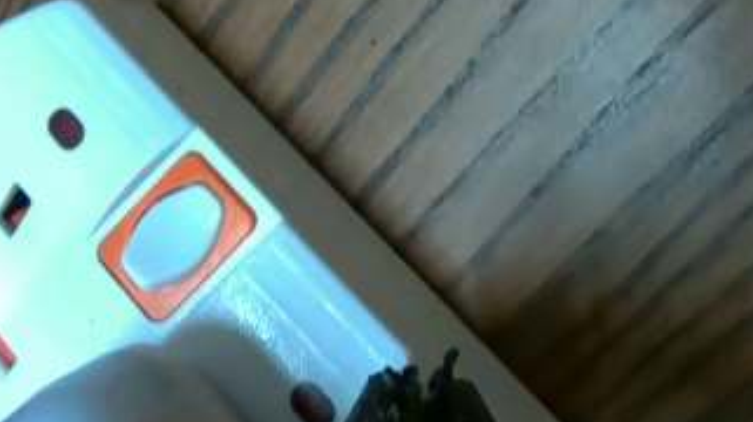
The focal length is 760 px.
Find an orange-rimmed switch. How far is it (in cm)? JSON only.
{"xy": [191, 221], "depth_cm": 10.8}
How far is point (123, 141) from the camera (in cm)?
11.1
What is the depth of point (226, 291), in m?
0.106
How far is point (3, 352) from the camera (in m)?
0.124
